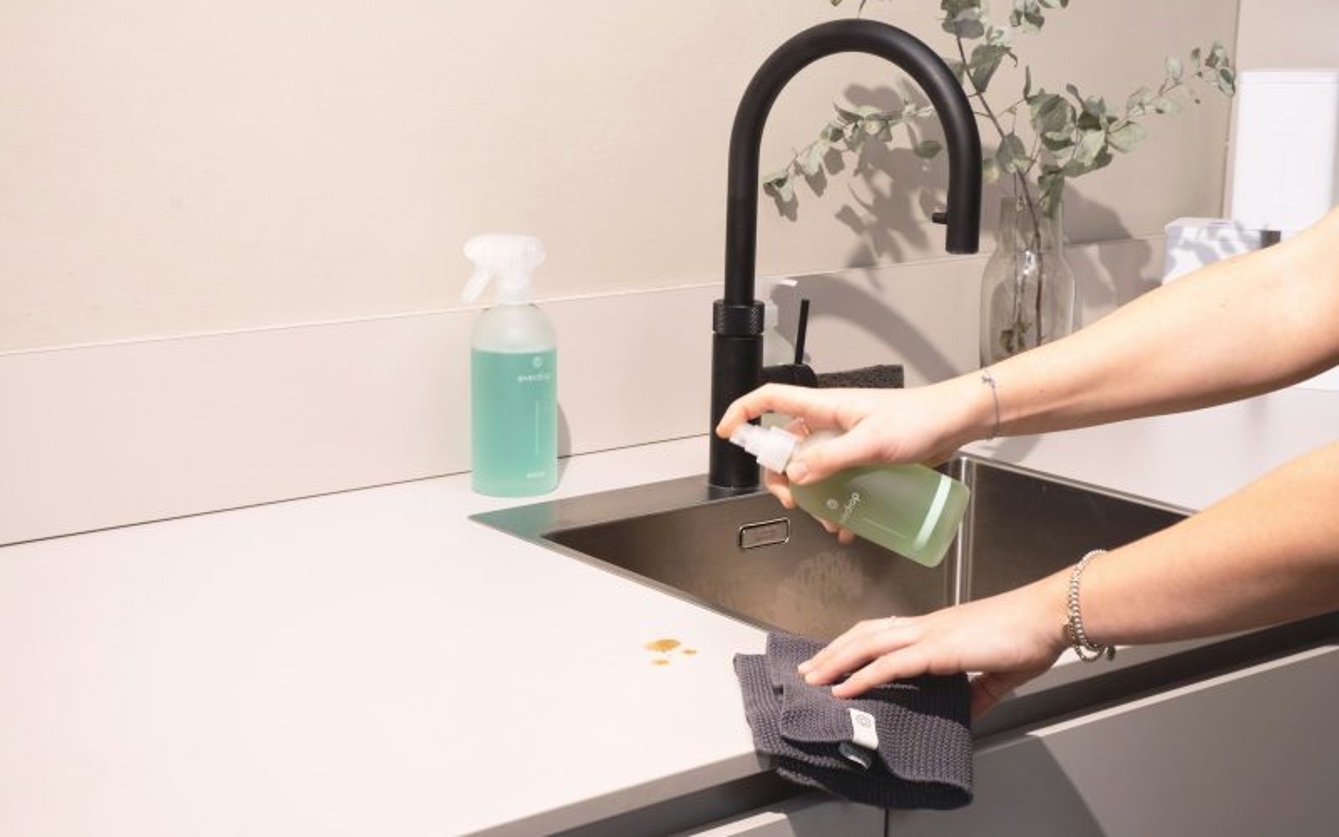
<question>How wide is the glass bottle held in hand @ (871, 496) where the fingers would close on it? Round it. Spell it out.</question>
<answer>Five centimetres</answer>
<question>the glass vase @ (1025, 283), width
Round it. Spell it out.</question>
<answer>Nine centimetres</answer>
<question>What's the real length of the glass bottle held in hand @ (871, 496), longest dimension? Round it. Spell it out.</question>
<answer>Eighteen centimetres</answer>
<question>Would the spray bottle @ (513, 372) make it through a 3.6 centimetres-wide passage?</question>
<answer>No</answer>
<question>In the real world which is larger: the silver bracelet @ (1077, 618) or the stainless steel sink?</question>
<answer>The stainless steel sink</answer>
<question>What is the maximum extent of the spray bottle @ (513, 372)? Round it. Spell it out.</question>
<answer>Twenty-three centimetres</answer>
